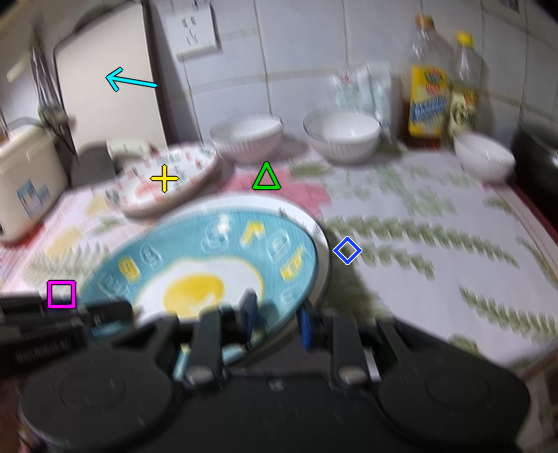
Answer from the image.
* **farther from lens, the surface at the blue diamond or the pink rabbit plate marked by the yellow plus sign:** The pink rabbit plate marked by the yellow plus sign
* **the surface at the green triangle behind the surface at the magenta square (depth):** 13 cm
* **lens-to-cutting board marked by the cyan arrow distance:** 36 cm
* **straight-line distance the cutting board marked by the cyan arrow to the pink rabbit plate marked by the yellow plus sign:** 26 cm
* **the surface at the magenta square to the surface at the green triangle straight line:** 34 cm
